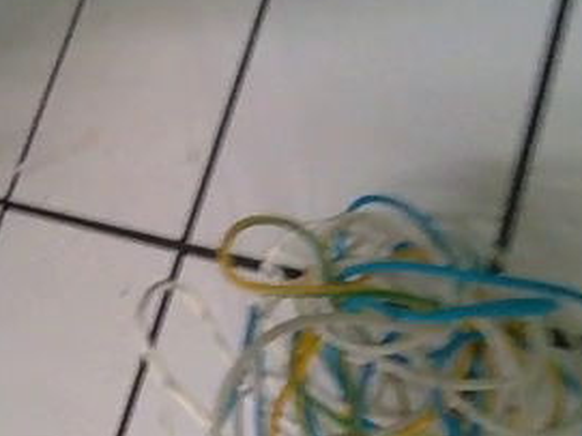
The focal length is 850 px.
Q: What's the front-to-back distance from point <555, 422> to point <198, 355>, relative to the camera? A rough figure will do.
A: 6 cm
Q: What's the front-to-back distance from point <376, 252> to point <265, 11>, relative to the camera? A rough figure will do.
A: 6 cm
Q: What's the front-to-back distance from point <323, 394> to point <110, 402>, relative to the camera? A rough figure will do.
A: 5 cm
